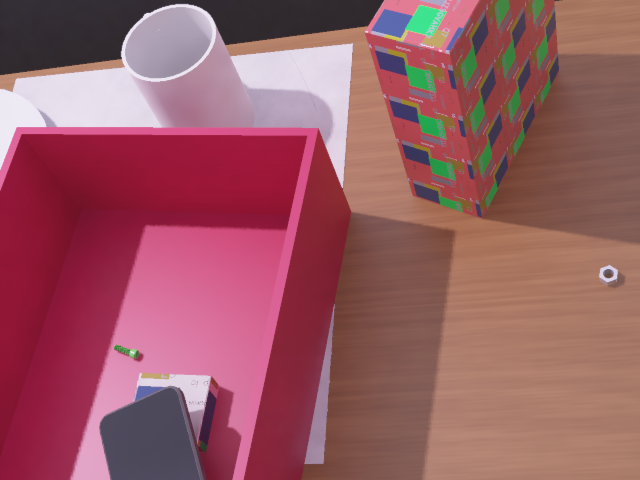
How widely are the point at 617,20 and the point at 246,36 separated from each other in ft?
1.718

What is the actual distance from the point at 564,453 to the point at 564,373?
0.061 metres

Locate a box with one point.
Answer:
(462, 89)

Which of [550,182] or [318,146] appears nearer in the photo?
[318,146]

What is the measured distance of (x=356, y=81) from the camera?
0.960 meters

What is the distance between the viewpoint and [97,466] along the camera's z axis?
2.686ft

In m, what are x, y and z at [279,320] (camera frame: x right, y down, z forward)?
(-0.028, 0.055, 0.716)

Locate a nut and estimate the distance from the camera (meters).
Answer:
[608,280], 0.794 meters

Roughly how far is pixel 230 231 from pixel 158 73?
0.540ft

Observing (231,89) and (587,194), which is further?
(231,89)

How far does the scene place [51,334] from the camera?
0.892 metres

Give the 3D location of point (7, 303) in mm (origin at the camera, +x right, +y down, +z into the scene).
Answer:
(-253, 51, 846)

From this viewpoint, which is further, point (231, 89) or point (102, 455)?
point (231, 89)

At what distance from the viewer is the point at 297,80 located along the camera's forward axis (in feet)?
3.203

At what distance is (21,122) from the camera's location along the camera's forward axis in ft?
3.327

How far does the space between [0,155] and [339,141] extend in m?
0.336

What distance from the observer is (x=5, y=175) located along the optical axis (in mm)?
838

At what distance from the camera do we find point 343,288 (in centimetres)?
85.2

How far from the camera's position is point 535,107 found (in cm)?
88.4
